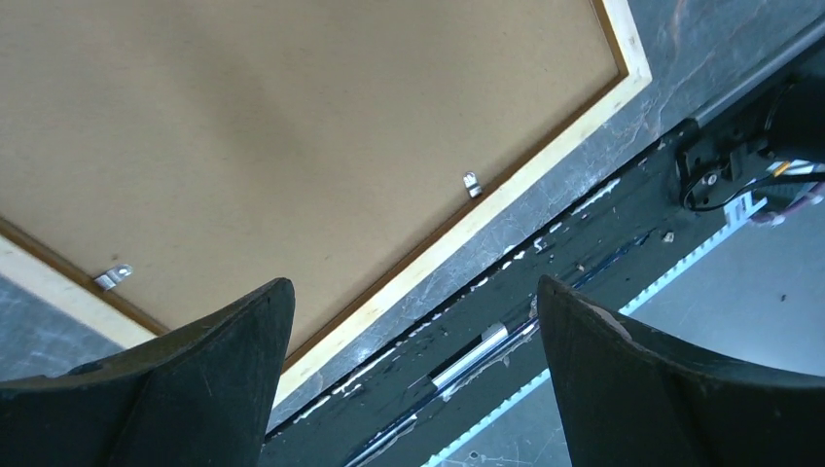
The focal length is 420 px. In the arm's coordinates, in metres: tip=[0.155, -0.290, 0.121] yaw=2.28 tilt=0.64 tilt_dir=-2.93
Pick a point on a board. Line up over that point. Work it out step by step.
Board: pixel (244, 138)
Spot straight below the gripper: (352, 208)
Gap right in the picture ≈ -0.054 m
Gap up in the picture ≈ 0.043 m
Picture right, in the arm's axes = (cos(yaw), sin(yaw)) = (cos(2.28), sin(2.28)) = (-0.651, 0.759)
Picture up, in the arm's axes = (-sin(yaw), cos(yaw)) = (-0.759, -0.651)
Move = gap right × picture right + gap up × picture up = -0.054 × (-0.651, 0.759) + 0.043 × (-0.759, -0.651) = (0.003, -0.069) m
Target = tip + move = (0.155, -0.290) + (0.003, -0.069) = (0.158, -0.359) m
Length of the move = √(0.003² + (-0.069)²) = 0.069 m
Lined up before the move (within 0.02 m)? 0.069 ≥ 0.02, so no
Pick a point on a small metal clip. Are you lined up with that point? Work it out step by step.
Small metal clip: pixel (119, 272)
Spot straight below the gripper: (352, 208)
Gap right in the picture ≈ -0.125 m
Gap up in the picture ≈ -0.023 m
Picture right, in the arm's axes = (cos(yaw), sin(yaw)) = (cos(2.28), sin(2.28)) = (-0.651, 0.759)
Picture up, in the arm's axes = (-sin(yaw), cos(yaw)) = (-0.759, -0.651)
Move = gap right × picture right + gap up × picture up = -0.125 × (-0.651, 0.759) + (-0.023) × (-0.759, -0.651) = (0.099, -0.080) m
Target = tip + move = (0.155, -0.290) + (0.099, -0.080) = (0.254, -0.370) m
Length of the move = √(0.099² + (-0.080)²) = 0.127 m
Lined up (within 0.02 m)? 0.127 ≥ 0.02, so no
